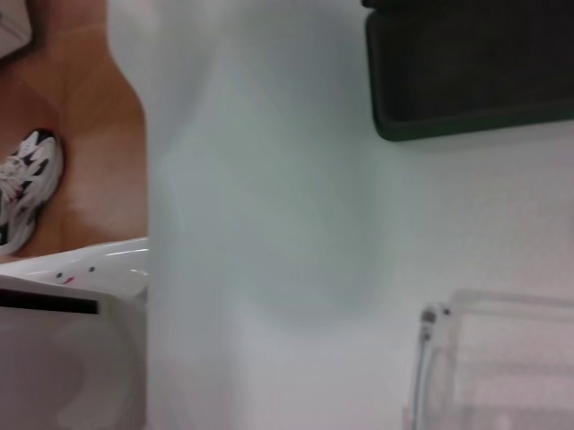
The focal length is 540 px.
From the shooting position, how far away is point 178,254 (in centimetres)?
28.1

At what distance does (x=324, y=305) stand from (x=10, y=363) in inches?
15.65

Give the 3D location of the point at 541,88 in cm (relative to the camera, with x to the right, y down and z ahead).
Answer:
(11.6, -6.0, 25.7)

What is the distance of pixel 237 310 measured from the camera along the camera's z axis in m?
0.268

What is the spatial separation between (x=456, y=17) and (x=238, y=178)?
136 mm

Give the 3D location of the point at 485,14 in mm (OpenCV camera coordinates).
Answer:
(95, -100, 271)

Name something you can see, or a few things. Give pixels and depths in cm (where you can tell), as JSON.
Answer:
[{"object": "glasses", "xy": [484, 358]}, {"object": "case", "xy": [466, 72], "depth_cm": 26.6}, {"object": "shoe", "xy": [27, 188], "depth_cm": 117.0}]

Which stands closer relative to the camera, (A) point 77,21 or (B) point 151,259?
(B) point 151,259

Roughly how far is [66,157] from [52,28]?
32.9 cm

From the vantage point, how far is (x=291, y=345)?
0.259 m

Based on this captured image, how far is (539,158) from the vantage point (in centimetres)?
25.5

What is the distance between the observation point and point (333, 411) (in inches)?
9.80

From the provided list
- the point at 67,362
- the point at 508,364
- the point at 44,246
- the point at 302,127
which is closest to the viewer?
the point at 508,364

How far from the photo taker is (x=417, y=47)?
0.274 metres

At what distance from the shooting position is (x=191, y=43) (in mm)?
307

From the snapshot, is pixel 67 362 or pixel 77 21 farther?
pixel 77 21

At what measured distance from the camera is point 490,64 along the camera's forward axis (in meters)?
0.265

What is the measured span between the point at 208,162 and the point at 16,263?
754mm
